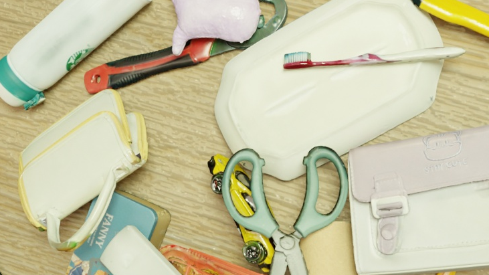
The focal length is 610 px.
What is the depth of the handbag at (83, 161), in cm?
71.3
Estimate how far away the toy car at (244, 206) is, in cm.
70.2
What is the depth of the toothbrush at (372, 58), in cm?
64.4
